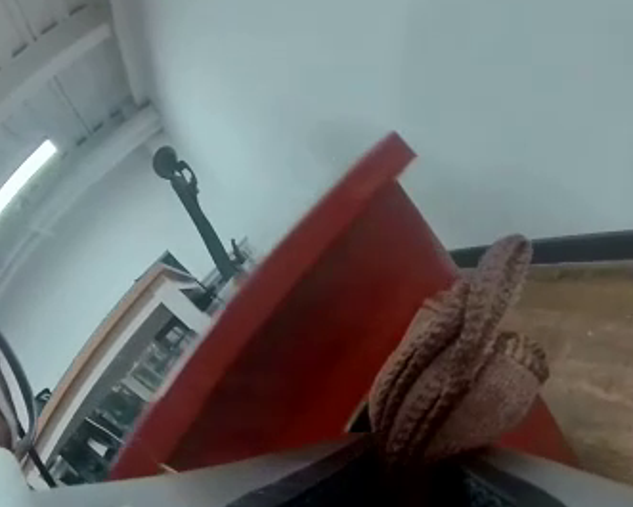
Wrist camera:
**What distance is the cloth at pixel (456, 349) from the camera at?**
Roughly 3.2 inches

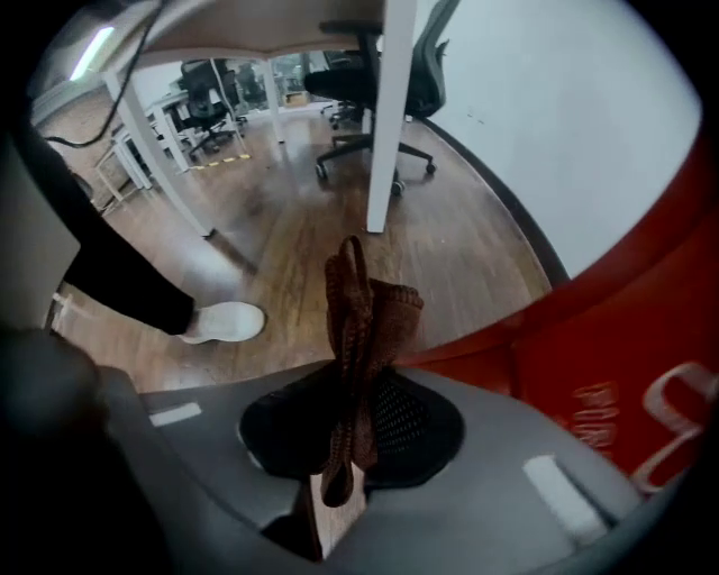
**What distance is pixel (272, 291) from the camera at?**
Roughly 16.5 inches

